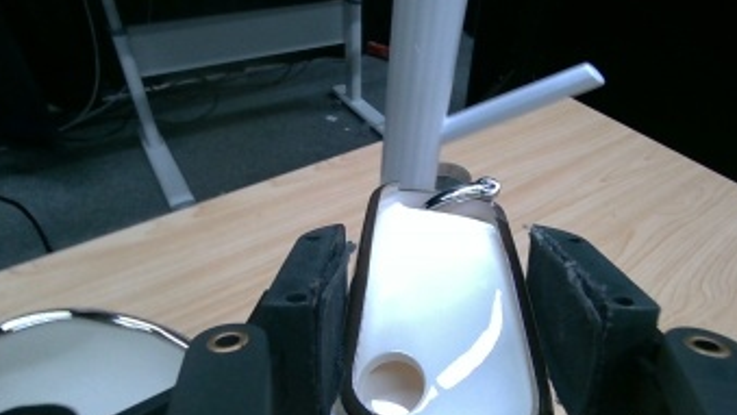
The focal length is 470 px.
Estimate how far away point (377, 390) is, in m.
0.075
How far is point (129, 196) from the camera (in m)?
1.398
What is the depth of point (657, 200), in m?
0.450
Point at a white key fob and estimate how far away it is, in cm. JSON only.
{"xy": [442, 324], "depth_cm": 8.4}
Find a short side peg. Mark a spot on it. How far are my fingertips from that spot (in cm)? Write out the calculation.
Where the fingertips would meet: at (434, 264), depth ≈ 11.2 cm
Short side peg: at (522, 98), depth ≈ 13.6 cm
Ahead = object depth − fingertip depth = 13.6 − 11.2 = 2.4 cm
Right of the fingertips ≈ 2.8 cm
Down from the fingertips ≈ -4.7 cm
Total distance = √(ahead² + right² + down²) = √(2.4² + 2.8² + (-4.7)²) = 6.0 cm
